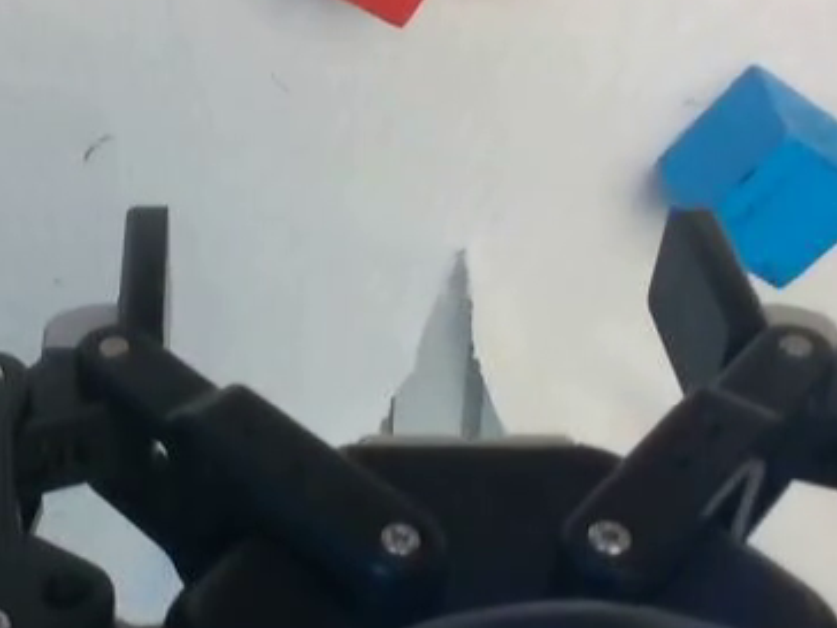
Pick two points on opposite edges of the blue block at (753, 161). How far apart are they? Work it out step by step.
Real span ≈ 6.7 cm
Endpoints: (704, 112), (834, 242)
Span in pixels = √((834 - 704)² + (242 - 112)²) = 184 px
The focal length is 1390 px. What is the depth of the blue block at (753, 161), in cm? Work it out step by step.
Distance = focal length × real span / span in pixels = 1390 × 6.7 / 184 = 50.6 cm
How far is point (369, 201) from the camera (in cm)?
56.5
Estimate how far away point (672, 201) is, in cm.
53.1
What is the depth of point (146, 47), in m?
0.526
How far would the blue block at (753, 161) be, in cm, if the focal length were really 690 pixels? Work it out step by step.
Distance = focal length × real span / span in pixels = 690 × 6.7 / 184 = 25.1 cm
